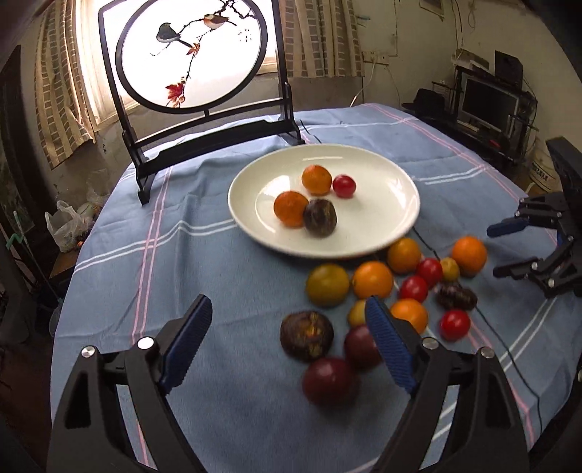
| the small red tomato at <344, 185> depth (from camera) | 0.286 m. |
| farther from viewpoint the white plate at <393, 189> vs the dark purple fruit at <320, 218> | The white plate. |
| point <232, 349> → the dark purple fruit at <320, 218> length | 0.158 m. |
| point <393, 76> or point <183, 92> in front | Point <183, 92>. |
